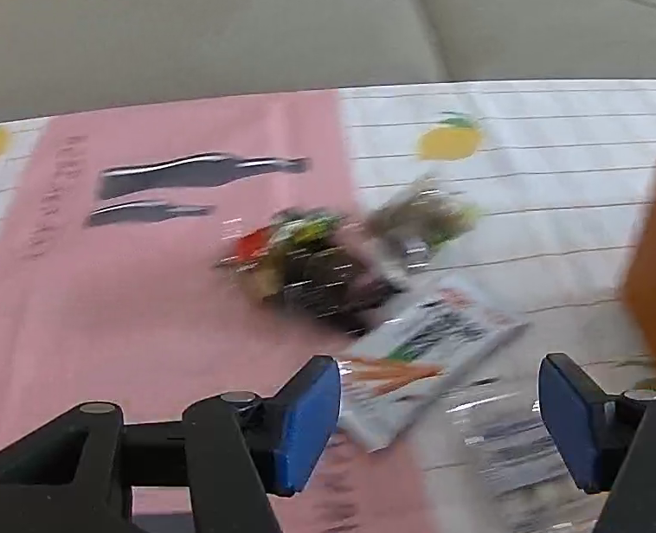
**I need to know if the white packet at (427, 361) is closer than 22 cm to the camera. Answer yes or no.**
No.

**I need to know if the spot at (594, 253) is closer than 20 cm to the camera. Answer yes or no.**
No.

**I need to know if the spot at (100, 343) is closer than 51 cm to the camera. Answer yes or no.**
Yes.

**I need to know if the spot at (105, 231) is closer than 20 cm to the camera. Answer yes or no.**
No.

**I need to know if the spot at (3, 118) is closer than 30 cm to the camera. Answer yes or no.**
No.

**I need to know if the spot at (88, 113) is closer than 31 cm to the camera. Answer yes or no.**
No.

